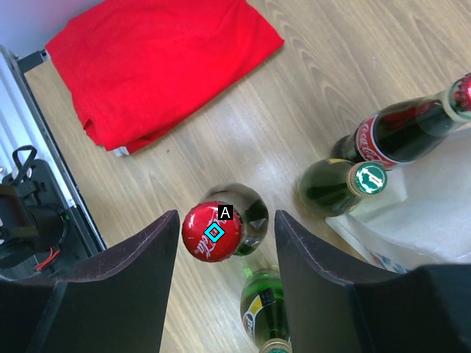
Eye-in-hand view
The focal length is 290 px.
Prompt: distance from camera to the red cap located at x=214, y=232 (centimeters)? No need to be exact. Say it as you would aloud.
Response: Thirteen centimetres

